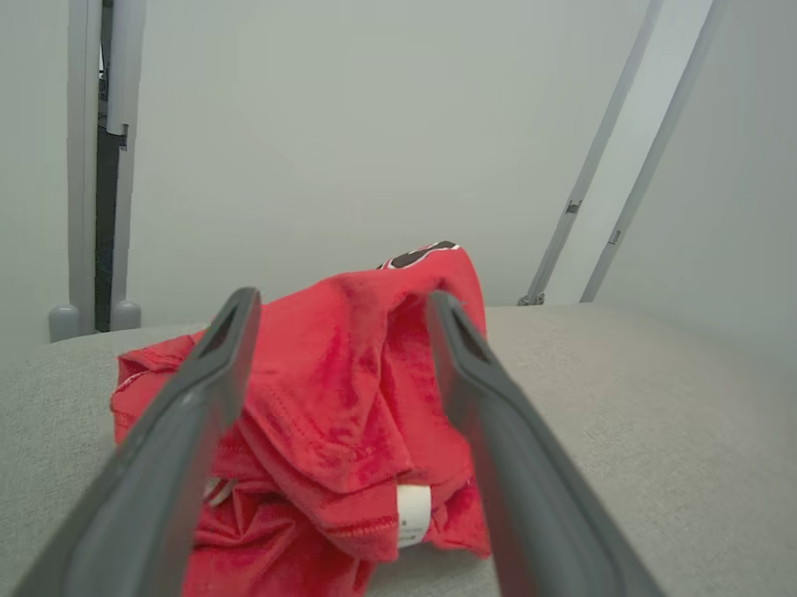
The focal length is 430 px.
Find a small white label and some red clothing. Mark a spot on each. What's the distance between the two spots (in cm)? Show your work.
Small white label: at (414, 514), depth ≈ 18.1 cm
Red clothing: at (325, 405), depth ≈ 18.1 cm
Offset in the image plane ≈ 6.1 cm
Depth offset = 18.1 − 18.1 = 0.0 cm
Distance = √(offset in the image plane² + depth offset²) = √(6.1² + 0.0²) = 6.1 cm
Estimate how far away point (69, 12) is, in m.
0.467
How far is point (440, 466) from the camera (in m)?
0.197
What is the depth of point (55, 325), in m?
0.608
